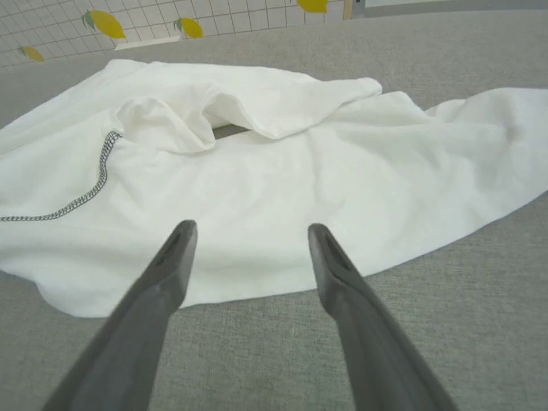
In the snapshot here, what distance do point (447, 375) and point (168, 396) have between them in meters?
0.13

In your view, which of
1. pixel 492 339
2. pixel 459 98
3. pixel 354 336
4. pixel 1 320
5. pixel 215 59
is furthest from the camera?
pixel 215 59

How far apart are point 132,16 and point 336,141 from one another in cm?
87.5

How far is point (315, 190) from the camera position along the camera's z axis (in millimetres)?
175

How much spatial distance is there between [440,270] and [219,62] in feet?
0.84

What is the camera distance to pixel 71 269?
0.516 feet

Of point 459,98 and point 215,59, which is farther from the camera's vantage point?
point 215,59

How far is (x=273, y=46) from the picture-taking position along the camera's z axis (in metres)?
0.28

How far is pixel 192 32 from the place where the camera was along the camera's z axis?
0.79m

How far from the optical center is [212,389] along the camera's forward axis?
0.436 feet

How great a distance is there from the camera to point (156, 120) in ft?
0.63

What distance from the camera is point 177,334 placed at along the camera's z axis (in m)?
0.14

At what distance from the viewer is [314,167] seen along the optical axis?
0.601ft

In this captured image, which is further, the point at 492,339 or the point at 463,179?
the point at 463,179

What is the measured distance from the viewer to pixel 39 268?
0.510ft

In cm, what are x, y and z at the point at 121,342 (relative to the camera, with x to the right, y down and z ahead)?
(-3.3, 3.0, 5.8)

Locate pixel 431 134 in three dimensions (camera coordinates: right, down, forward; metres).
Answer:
(0.091, -0.042, 0.174)

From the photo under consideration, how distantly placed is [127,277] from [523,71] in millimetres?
319

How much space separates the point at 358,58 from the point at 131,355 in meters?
0.27

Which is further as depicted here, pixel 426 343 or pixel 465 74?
pixel 465 74

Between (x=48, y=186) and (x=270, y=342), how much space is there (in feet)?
0.59

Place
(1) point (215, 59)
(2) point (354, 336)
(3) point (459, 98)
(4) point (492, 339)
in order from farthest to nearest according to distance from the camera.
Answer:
(1) point (215, 59) > (3) point (459, 98) > (4) point (492, 339) > (2) point (354, 336)

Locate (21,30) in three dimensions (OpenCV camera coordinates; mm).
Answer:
(-805, -565, 786)
